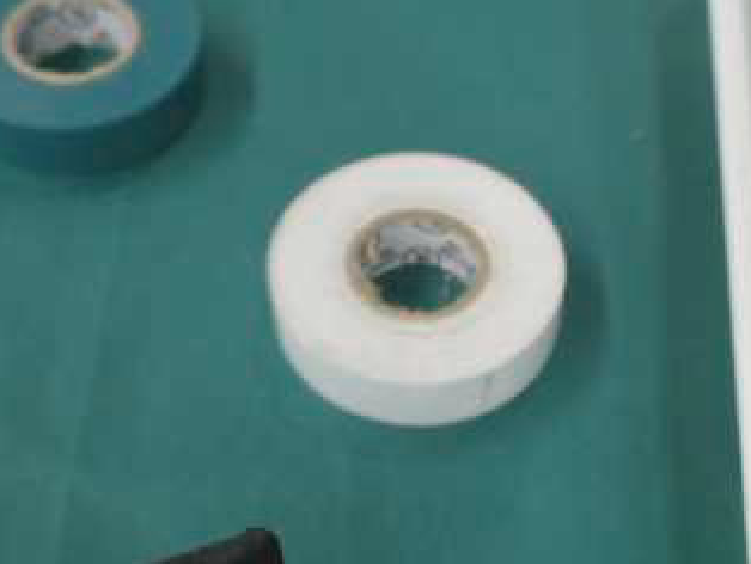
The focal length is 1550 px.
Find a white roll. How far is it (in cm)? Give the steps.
Location: (391, 362)
Edges: (271, 289), (563, 289)
Apparent size = 563 - 271 = 292 px
Real size ≈ 7.3 cm
Depth = focal length × real size / apparent size = 1550 × 7.3 / 292 = 38.8 cm
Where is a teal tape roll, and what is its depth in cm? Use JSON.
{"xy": [68, 56], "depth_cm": 44.2}
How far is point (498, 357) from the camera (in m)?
0.383
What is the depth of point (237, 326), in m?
0.401
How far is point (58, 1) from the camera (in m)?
0.433
